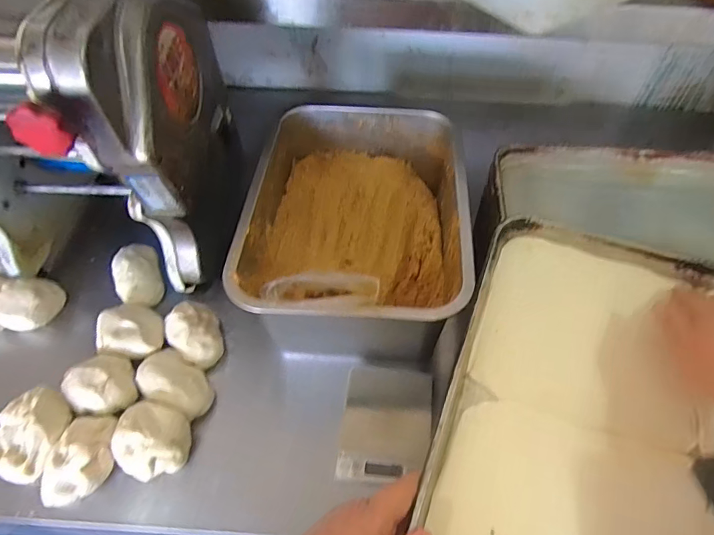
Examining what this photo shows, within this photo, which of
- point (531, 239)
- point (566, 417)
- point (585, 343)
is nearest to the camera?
point (566, 417)

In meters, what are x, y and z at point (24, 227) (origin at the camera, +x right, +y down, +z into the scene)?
(-0.446, -0.054, 0.625)

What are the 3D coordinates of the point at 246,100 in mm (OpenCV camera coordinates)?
(-245, -376, 1017)

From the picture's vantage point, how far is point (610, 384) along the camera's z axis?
1.226 feet

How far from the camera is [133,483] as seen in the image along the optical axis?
48.7cm

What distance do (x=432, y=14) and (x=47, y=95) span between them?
1.402ft

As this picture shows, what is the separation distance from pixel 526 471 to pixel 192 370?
396 mm

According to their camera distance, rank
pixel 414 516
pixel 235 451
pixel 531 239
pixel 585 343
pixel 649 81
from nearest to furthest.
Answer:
pixel 414 516
pixel 585 343
pixel 531 239
pixel 235 451
pixel 649 81

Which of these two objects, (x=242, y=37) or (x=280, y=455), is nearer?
(x=280, y=455)

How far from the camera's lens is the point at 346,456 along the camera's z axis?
49.5cm

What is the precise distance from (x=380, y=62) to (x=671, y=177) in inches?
22.87

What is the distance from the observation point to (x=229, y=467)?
1.661 ft

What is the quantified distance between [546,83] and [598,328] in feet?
2.253

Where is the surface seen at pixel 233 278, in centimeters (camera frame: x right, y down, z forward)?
(-12.9, 1.2, 47.6)

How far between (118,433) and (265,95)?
803mm

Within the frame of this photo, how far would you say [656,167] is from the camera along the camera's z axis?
0.569m

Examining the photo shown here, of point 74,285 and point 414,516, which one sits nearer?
point 414,516

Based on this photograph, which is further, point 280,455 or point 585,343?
point 280,455

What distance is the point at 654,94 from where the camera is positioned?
0.888m

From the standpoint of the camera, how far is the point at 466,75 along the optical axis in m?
0.912

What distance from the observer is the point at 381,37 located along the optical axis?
0.869 meters

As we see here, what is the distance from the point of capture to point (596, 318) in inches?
16.30
